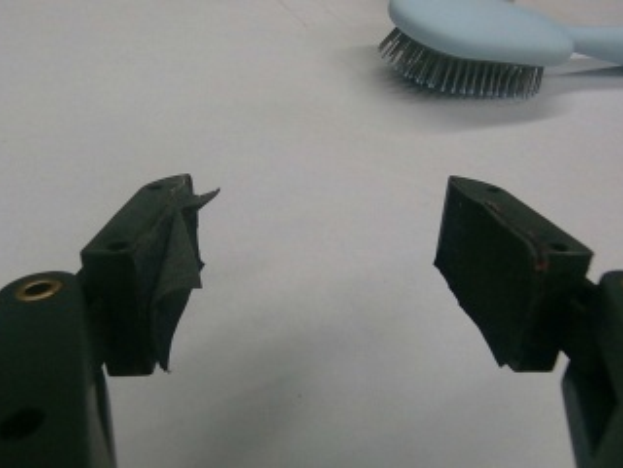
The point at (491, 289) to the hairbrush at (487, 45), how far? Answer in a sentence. The straight-line distance between the point at (491, 289) and the hairbrush at (487, 45) is 18.6 cm.
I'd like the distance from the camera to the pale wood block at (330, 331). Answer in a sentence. I can't find the pale wood block in this picture.
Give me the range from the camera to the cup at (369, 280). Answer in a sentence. I don't see the cup anywhere in the frame.
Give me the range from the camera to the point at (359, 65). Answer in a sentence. From the viewpoint of this photo, the point at (359, 65) is 27.2 cm away.
